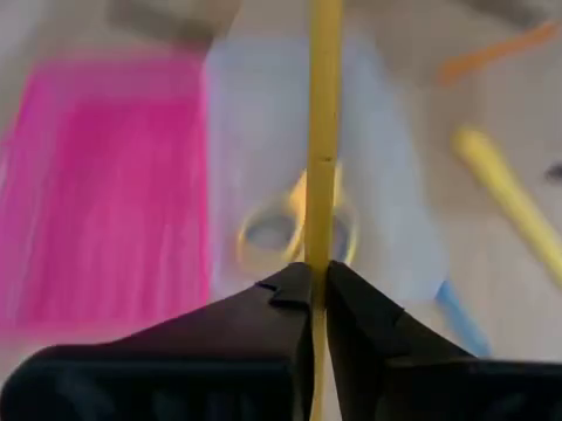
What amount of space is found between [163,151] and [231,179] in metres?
0.060

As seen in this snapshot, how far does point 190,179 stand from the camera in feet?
0.921

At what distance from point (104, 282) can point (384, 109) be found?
0.259 metres

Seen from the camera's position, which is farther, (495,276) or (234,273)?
(495,276)

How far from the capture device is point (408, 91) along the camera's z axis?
13.50 inches

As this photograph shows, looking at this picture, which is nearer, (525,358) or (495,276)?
(525,358)

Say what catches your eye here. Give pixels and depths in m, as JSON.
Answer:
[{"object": "tan pencil", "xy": [324, 140], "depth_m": 0.091}]

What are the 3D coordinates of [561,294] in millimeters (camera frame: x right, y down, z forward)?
(187, 56, 258)

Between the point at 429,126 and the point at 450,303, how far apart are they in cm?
15.2

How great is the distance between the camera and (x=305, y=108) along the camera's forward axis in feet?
1.070

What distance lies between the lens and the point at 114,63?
0.990 feet

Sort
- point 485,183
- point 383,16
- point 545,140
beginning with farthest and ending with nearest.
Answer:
point 383,16
point 545,140
point 485,183

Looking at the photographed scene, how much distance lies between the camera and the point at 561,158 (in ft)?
1.033

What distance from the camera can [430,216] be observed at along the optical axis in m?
0.281

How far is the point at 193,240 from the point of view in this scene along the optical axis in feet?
0.845

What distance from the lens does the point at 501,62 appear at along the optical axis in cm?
37.0

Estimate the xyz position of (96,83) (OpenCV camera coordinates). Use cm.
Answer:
(-15.3, -10.5, 30.8)

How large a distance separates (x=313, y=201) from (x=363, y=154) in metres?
0.222
